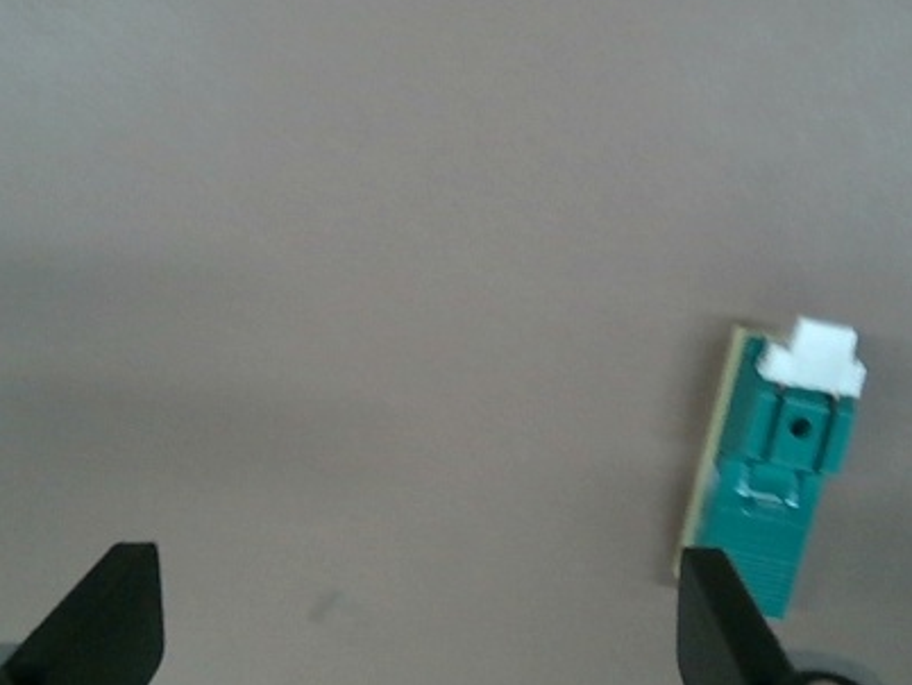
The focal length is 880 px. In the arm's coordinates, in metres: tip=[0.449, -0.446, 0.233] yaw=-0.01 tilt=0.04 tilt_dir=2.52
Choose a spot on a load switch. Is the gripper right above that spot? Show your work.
Load switch: pixel (781, 470)
Where the gripper would land: (468, 362)
Offset right in the image ≈ 0.133 m
Offset up in the image ≈ -0.042 m
Image right, in the arm's axes = (cos(yaw), sin(yaw)) = (cos(-0.01), sin(-0.01)) = (1.000, -0.010)
Image up, in the arm's axes = (-sin(yaw), cos(yaw)) = (0.010, 1.000)
Move = offset right × image right + offset up × image up = 0.133 × (1.000, -0.010) + (-0.042) × (0.010, 1.000) = (0.133, -0.043) m
Goal = tip + move = (0.449, -0.446) + (0.133, -0.043) = (0.582, -0.489) m
Length of the move = √(0.133² + (-0.043)²) = 0.140 m
Lined up (within 0.02 m)? 0.140 ≥ 0.02, so no
